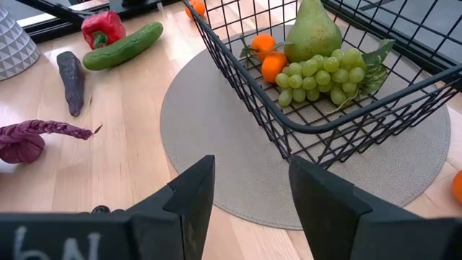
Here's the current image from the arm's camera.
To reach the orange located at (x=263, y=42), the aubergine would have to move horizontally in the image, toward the right.
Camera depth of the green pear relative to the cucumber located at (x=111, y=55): closer.
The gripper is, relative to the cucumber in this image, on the right.
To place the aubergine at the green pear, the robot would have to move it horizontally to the right in the image.
